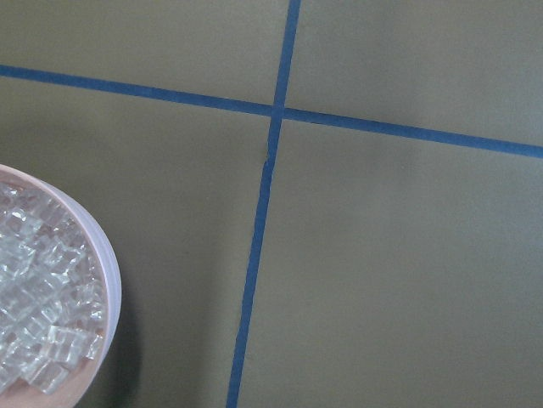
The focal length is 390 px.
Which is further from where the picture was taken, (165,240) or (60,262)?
(165,240)

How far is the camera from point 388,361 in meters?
0.36

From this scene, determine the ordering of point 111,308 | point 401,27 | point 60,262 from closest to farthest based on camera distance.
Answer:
point 111,308 → point 60,262 → point 401,27

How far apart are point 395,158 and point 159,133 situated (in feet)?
0.71

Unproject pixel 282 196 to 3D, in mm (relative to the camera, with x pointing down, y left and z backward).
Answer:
(-5, -9, -359)

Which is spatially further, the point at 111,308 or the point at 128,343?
the point at 128,343

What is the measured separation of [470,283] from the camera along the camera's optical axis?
360 mm

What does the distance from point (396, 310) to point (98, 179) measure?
299 mm

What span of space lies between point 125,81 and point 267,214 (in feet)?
0.58

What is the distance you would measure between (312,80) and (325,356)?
0.25m

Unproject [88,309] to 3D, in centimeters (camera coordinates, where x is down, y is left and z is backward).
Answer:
(8.4, 14.5, -30.9)

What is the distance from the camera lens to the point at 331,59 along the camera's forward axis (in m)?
0.36

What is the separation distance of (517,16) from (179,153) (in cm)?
33.2

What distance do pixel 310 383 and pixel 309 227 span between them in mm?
145

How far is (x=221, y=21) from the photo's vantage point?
356 mm

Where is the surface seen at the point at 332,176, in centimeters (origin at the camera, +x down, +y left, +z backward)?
(-2.4, -5.4, -35.8)

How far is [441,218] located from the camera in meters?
0.36

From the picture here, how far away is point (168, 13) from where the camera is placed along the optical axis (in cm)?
35.6

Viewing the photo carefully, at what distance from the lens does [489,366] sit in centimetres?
36.1

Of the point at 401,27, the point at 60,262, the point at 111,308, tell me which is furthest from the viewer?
the point at 401,27

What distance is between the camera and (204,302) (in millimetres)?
362

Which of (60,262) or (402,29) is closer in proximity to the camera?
(60,262)

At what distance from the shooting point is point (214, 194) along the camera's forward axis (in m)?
0.36
